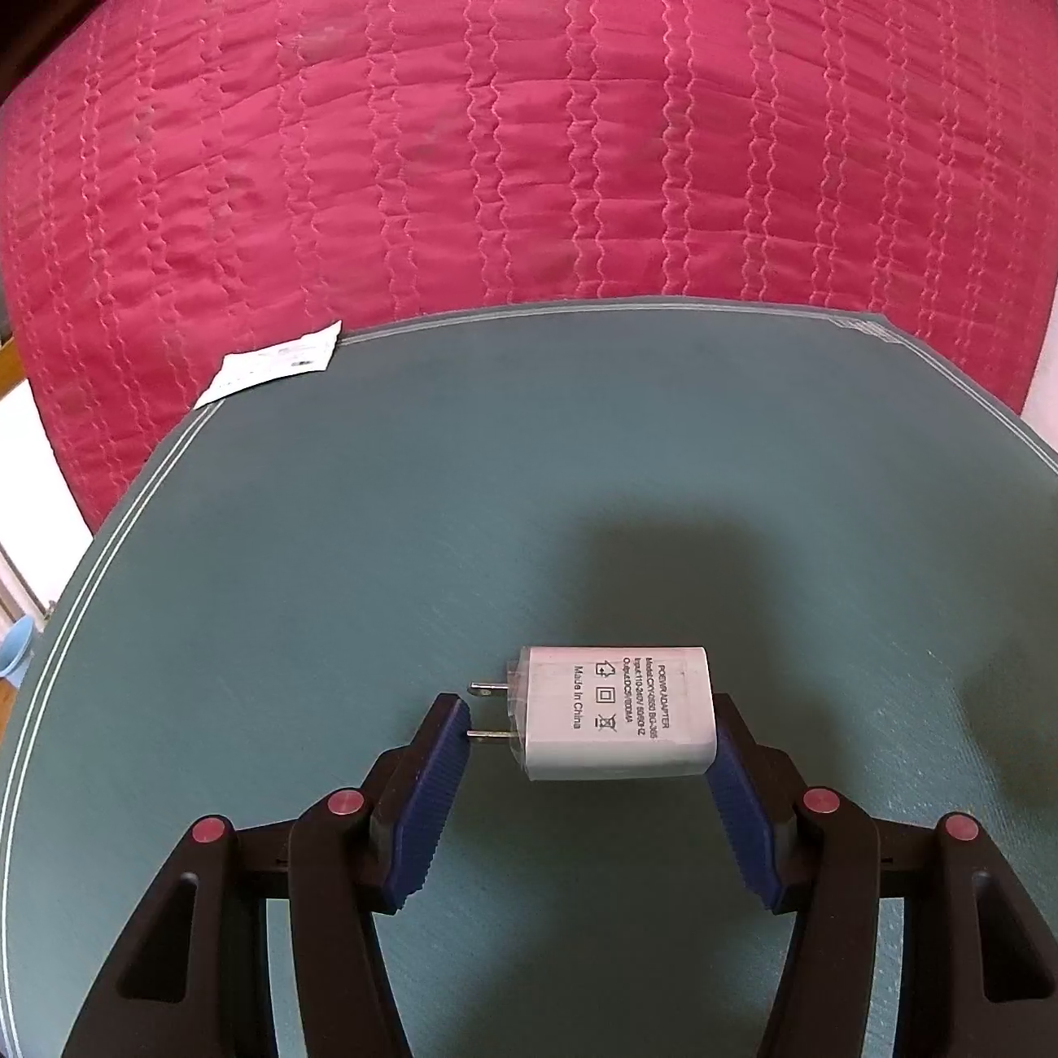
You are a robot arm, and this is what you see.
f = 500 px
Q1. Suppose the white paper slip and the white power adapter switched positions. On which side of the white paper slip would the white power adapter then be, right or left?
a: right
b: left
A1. b

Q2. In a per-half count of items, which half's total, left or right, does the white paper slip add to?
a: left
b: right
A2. a

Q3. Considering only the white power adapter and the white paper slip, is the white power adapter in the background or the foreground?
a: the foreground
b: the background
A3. a

